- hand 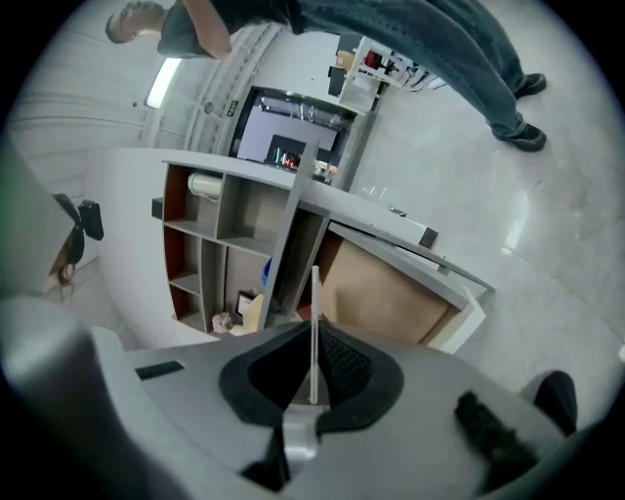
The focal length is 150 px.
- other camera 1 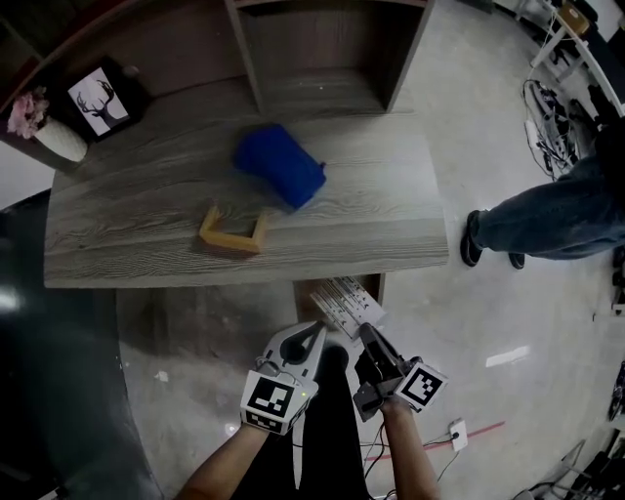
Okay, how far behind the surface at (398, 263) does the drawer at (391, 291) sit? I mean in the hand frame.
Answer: The drawer at (391, 291) is 45 millimeters farther back.
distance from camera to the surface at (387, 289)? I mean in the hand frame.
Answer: I'd say 196 millimeters.
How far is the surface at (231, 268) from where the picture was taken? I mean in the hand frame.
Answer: Roughly 676 millimeters from the viewpoint.
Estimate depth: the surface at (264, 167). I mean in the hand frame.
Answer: About 526 millimeters from the camera.
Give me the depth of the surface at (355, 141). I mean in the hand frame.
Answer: Roughly 2339 millimeters.
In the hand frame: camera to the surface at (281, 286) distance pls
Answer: About 269 millimeters.
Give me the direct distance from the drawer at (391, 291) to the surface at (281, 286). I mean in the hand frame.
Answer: It comes to 188 millimeters.
